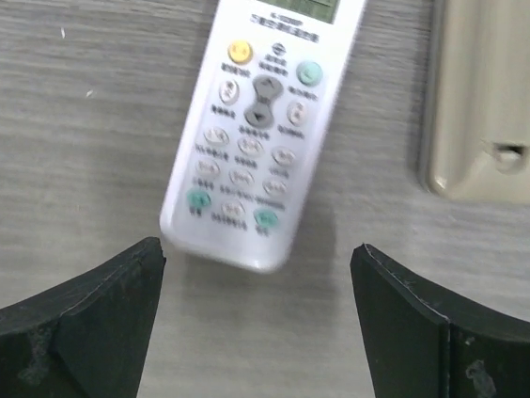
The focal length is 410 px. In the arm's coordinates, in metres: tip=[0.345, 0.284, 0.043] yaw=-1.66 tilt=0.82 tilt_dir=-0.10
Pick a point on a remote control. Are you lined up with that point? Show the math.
Remote control: pixel (286, 23)
Spot straight below the gripper: (256, 252)
Offset right in the image ~ 0.011 m
Offset up in the image ~ 0.080 m
Image right, in the arm's axes = (cos(yaw), sin(yaw)) = (cos(-1.66), sin(-1.66)) = (-0.089, -0.996)
Image up, in the arm's axes = (-sin(yaw), cos(yaw)) = (0.996, -0.089)
Move = offset right * image right + offset up * image up = 0.011 * (-0.089, -0.996) + 0.080 * (0.996, -0.089) = (0.079, -0.018) m
Goal = tip + move = (0.345, 0.284) + (0.079, -0.018) = (0.424, 0.266) m
Length of the move = sqrt(0.079**2 + (-0.018)**2) = 0.081 m
Lined up (within 0.02 m)? 0.081 >= 0.02, so no
